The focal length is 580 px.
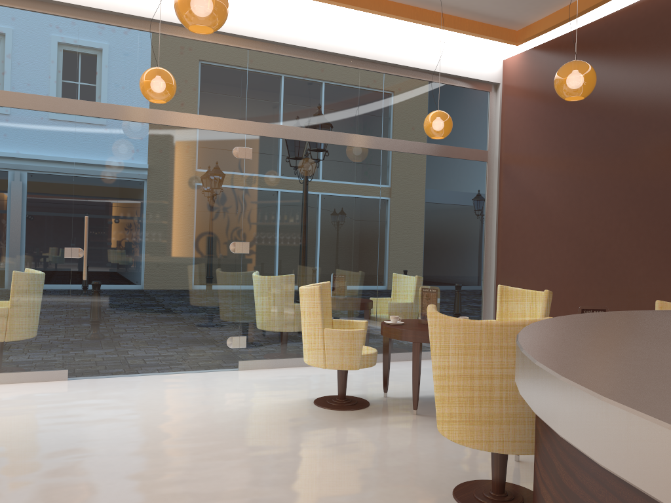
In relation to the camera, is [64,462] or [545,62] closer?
[64,462]

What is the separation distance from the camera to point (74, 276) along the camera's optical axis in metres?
5.48

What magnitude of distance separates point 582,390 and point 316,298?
12.4 ft

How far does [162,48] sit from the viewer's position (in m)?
5.78

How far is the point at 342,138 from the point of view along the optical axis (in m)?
6.59

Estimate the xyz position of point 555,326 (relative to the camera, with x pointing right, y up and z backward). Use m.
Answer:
(0.63, -0.21, -1.66)

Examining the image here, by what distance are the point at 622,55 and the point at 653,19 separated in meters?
0.42

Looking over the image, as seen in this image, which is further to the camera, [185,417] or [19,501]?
[185,417]

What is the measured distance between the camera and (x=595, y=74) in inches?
168

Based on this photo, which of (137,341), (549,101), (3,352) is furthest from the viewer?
(549,101)

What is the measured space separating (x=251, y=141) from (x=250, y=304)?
173 cm

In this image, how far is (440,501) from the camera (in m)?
3.05

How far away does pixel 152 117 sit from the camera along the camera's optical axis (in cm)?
574

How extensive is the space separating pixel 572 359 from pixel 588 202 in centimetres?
551

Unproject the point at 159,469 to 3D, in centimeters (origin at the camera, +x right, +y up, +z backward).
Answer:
(-102, -126, -337)

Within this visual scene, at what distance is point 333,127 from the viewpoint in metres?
6.56

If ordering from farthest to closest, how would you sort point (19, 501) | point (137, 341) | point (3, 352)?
point (137, 341) > point (3, 352) > point (19, 501)

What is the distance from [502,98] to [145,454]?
5.99 meters

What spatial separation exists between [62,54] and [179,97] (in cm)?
111

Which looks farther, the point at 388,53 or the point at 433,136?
the point at 388,53

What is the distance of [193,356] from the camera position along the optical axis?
5.95 m

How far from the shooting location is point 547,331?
1551 mm

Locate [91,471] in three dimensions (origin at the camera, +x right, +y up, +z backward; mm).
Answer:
(-1388, -1251, -3305)
